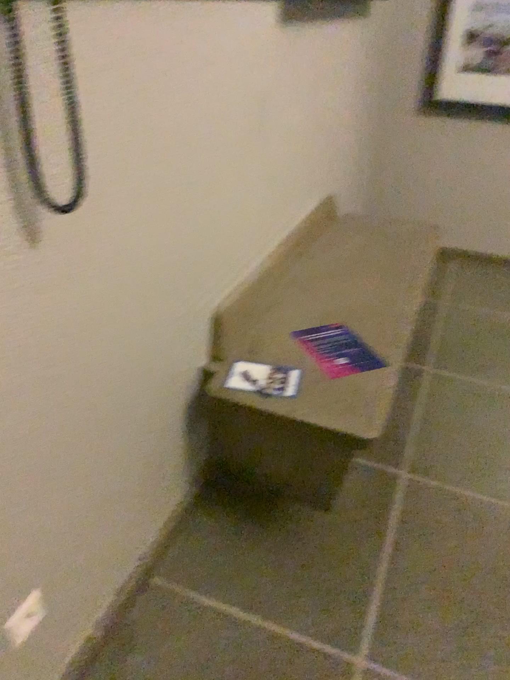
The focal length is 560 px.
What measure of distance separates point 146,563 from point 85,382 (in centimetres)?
69

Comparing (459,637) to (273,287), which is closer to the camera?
(459,637)

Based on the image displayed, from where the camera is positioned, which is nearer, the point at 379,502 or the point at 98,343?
the point at 98,343

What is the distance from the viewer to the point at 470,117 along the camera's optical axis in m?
3.19

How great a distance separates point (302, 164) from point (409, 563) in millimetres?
1463

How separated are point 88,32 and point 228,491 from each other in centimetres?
138

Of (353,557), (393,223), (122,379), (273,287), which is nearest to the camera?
(122,379)

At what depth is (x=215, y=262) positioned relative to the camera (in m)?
1.60

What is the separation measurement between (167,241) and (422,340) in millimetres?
1722

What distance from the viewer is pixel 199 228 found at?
1455mm

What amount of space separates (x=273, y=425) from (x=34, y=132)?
3.47 ft

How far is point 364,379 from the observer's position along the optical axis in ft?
5.28

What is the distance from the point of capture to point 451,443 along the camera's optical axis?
2072 millimetres

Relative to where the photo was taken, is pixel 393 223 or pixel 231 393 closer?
pixel 231 393

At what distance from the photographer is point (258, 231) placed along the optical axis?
6.16 ft

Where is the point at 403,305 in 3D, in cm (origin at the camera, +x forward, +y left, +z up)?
(201, -53, 10)

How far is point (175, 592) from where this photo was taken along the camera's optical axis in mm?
1520

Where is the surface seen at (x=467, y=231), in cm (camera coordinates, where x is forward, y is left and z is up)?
(350, -132, 63)

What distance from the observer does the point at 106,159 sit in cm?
102

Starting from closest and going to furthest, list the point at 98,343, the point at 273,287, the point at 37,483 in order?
1. the point at 37,483
2. the point at 98,343
3. the point at 273,287

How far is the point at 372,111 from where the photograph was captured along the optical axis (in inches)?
129

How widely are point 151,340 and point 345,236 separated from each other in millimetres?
1498

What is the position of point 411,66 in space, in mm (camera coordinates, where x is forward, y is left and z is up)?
(3203, -895, 1511)
